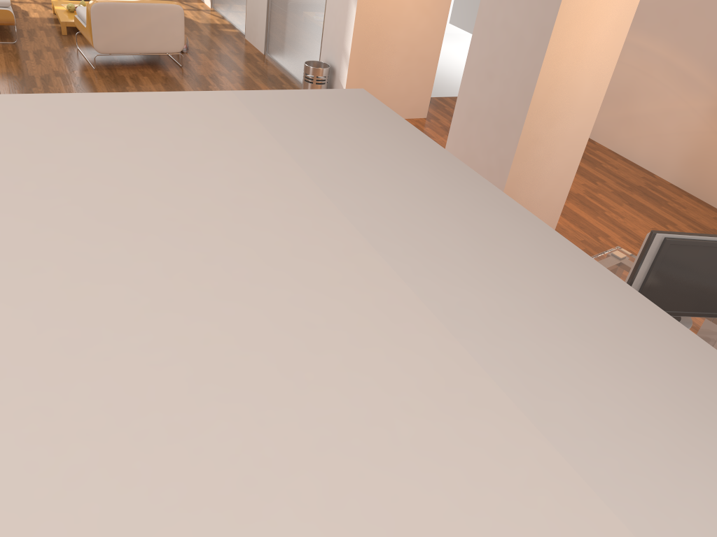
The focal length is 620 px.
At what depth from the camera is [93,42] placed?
238 inches

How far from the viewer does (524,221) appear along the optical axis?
1.09 feet

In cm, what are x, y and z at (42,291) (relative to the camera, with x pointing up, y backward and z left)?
(-1, -23, 12)

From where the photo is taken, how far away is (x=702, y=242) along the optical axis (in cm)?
228

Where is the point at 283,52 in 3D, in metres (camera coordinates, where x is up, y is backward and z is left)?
(2.46, -7.05, 0.86)

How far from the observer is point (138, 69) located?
21.1 ft

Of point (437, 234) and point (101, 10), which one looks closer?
point (437, 234)

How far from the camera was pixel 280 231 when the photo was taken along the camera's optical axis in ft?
0.94

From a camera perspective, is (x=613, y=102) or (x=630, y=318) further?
(x=613, y=102)

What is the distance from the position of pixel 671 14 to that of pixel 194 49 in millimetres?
5068

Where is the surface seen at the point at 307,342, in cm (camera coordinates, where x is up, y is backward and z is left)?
(-3, -22, 2)

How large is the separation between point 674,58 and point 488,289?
6.45 metres

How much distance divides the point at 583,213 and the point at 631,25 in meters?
2.32

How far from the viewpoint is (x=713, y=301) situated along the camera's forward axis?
246 cm

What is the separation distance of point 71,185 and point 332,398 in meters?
0.18

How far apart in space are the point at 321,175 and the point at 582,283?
15 centimetres

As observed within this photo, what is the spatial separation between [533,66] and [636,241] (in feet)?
6.00

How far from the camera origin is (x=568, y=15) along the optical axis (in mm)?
3551

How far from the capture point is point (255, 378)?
205mm

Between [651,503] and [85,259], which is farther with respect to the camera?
[85,259]

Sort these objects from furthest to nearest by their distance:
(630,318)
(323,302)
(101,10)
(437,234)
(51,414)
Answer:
(101,10) > (437,234) > (630,318) > (323,302) > (51,414)

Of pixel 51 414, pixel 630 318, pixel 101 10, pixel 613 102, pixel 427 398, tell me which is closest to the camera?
pixel 51 414

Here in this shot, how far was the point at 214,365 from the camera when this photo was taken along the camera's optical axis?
0.21 meters
